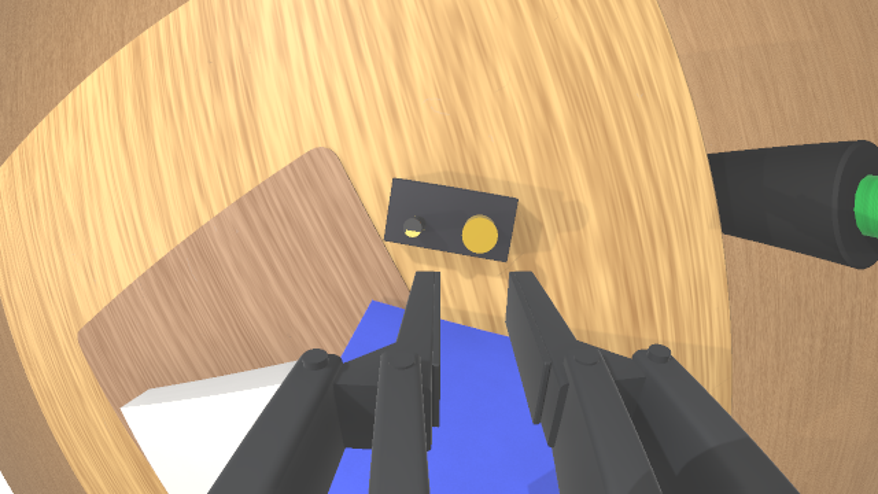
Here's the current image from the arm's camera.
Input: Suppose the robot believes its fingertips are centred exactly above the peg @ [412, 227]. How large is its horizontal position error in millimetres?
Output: 31 millimetres.
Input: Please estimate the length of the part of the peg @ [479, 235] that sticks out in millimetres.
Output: 18 millimetres.
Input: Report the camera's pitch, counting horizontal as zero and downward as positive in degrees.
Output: 80°.
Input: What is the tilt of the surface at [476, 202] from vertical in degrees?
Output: 90°.
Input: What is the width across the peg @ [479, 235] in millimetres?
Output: 16 millimetres.
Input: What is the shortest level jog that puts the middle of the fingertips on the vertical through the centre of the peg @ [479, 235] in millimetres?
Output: 9 millimetres.
